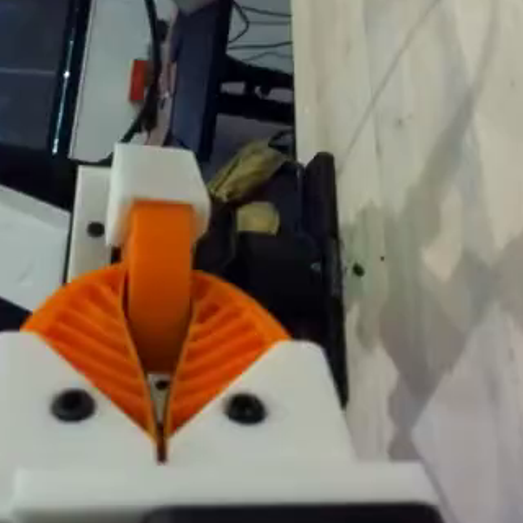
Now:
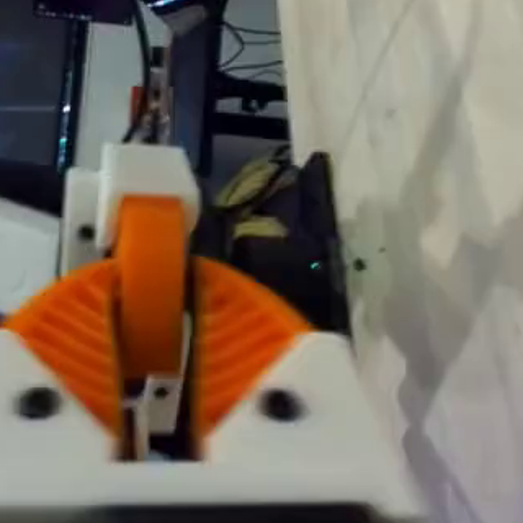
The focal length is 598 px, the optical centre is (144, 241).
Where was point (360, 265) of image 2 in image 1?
[358, 270]
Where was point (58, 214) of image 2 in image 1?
[67, 210]
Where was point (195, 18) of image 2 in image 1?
[205, 0]
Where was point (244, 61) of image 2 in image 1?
[248, 41]
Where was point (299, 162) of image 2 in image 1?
[302, 161]
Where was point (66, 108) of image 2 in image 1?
[65, 75]
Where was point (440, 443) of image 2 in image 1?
[424, 453]
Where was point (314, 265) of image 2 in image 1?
[313, 265]
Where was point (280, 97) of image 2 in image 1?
[286, 85]
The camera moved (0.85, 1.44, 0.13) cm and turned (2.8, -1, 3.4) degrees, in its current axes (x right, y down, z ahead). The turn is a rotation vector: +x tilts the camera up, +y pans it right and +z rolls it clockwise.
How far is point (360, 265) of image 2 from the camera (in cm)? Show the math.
In image 1: (358, 270)
Lens distortion: small
With the camera's turn undone = (358, 270) rotated by (-2.8, 1, -3.4) degrees = (373, 286)
Parallax in y = 286 - 265 = 21 px
Pixels from centre = 286 - 241 = 45 px
Depth = (focal length · move down - pixels from centre · move ahead) / parallax = (598 · 1.44 - 45 · 0.13) / 21 = (861.12 - 5.85) / 21 = 855.27 / 21 = 40.7 cm
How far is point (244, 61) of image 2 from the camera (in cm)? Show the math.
In image 1: (248, 41)
Lens distortion: small
With the camera's turn undone = (248, 41) rotated by (-2.8, 1, -3.4) degrees = (246, 66)
Parallax in y = 66 - 61 = 5 px, too small to triangulate
Depth by eye ≈ 248.6 cm
